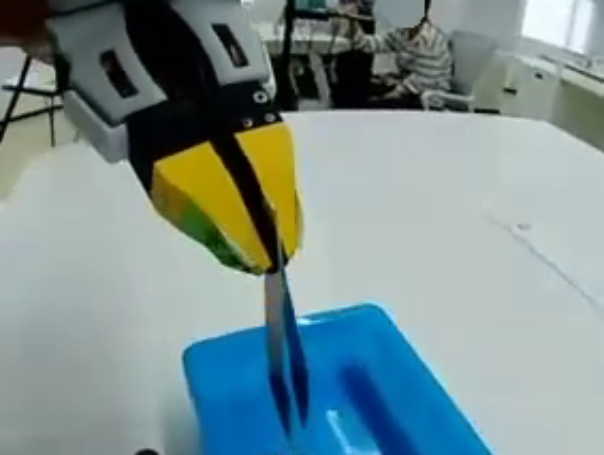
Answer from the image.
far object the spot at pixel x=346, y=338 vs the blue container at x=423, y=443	The spot at pixel x=346, y=338
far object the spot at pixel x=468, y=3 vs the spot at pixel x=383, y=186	The spot at pixel x=468, y=3
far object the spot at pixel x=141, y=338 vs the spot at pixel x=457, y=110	The spot at pixel x=457, y=110
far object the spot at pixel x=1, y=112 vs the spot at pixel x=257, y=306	The spot at pixel x=1, y=112
